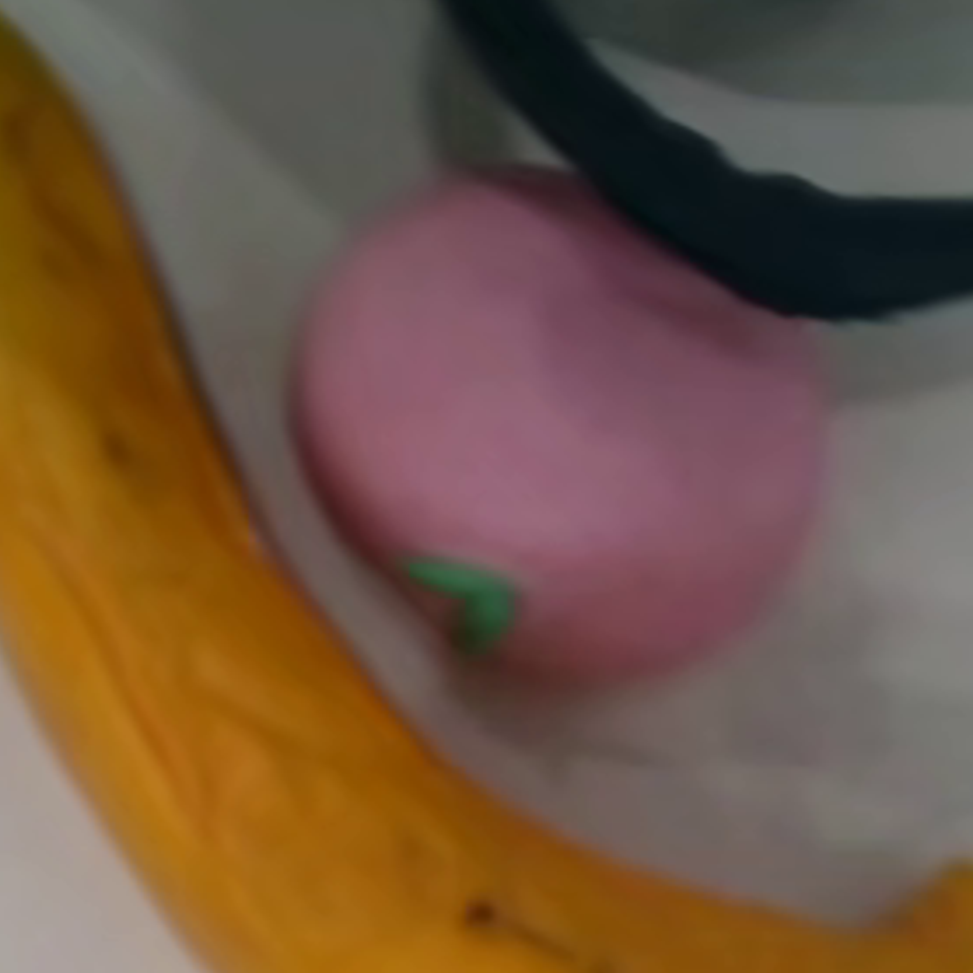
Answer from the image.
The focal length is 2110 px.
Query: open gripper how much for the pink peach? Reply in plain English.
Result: About 75 mm across.
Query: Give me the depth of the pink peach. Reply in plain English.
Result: The depth is 285 mm.
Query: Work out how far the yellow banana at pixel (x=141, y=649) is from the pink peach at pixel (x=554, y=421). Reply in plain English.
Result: I get 63 mm.
